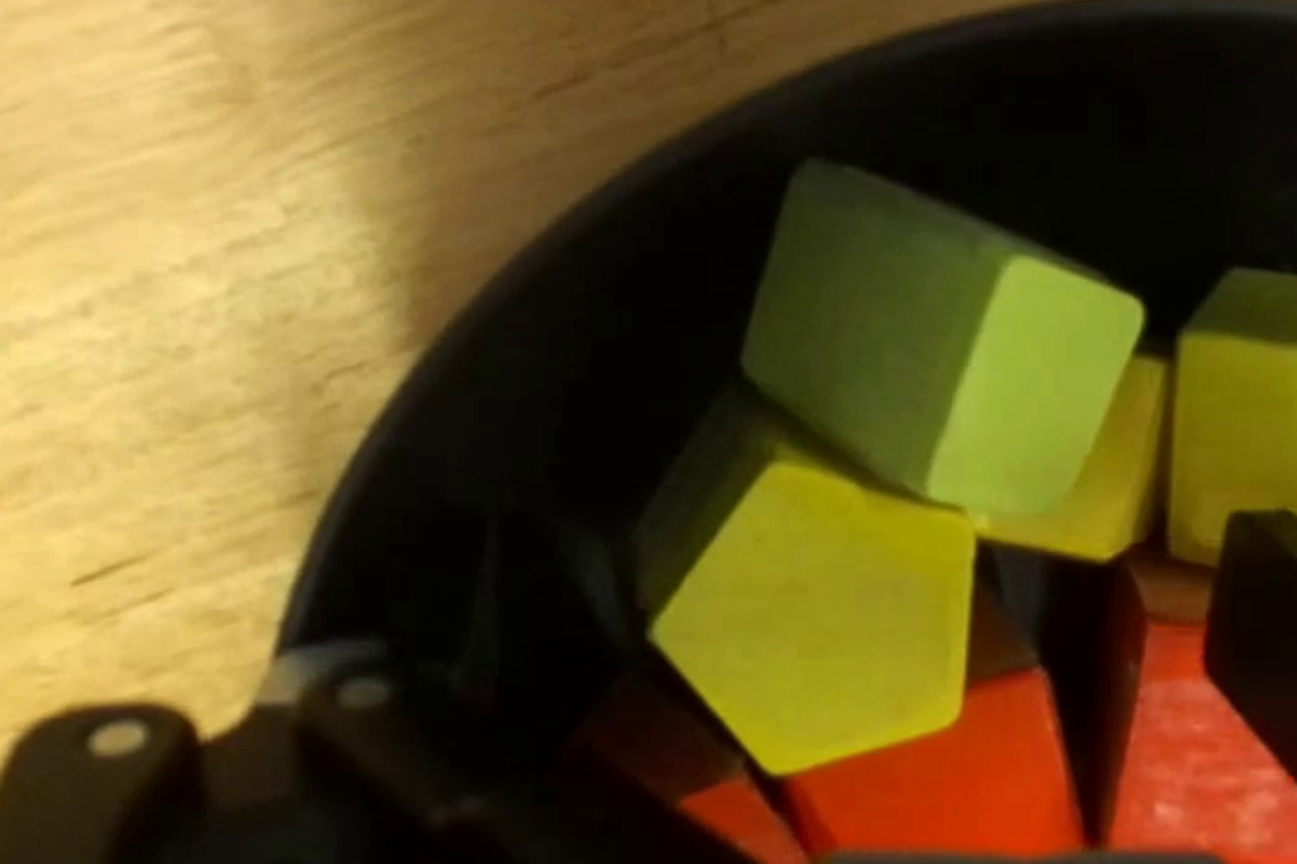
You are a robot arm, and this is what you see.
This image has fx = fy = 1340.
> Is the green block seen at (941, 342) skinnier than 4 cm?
yes
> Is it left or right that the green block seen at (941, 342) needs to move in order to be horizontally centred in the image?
left
